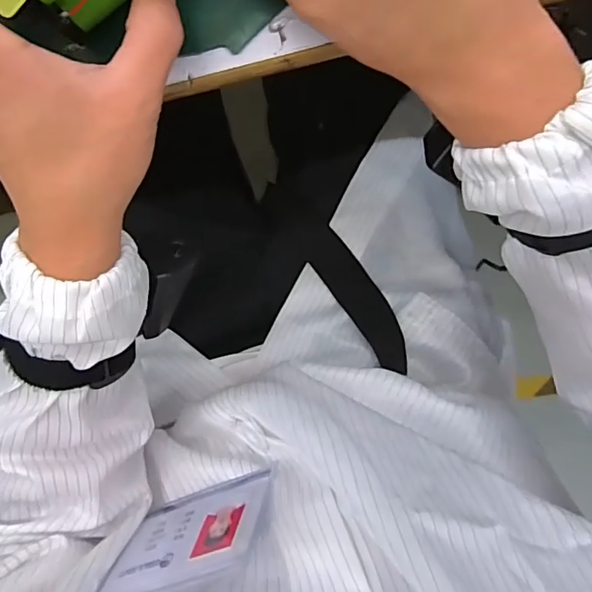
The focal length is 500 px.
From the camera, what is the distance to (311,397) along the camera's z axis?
0.971ft

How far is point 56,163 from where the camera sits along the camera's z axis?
181 millimetres

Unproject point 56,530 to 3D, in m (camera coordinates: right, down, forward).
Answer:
(-0.129, 0.124, 0.270)

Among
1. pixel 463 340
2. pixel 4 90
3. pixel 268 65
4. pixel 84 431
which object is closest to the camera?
pixel 4 90

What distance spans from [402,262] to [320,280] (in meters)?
0.07

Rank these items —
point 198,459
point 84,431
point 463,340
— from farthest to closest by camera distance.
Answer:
point 463,340, point 198,459, point 84,431

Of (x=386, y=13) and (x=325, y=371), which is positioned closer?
(x=386, y=13)

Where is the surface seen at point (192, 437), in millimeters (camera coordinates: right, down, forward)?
(-73, 96, 350)

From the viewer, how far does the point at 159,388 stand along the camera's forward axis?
0.40m

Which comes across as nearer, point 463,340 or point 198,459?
point 198,459

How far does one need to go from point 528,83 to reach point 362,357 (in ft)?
0.76

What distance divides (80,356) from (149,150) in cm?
10.3

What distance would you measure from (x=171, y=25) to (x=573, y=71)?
0.522ft

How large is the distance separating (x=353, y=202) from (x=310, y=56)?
0.19 m

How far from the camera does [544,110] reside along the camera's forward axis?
0.623 ft

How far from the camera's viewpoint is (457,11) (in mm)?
165

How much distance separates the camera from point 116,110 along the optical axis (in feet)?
0.59

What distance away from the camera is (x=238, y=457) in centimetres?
32.6

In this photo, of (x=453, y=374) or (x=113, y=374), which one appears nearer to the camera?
(x=113, y=374)

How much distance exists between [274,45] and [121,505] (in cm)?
26.1

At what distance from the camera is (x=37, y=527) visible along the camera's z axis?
26.9 cm

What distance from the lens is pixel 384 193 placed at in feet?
1.31

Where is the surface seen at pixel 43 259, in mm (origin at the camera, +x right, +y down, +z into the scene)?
(-115, -17, 215)
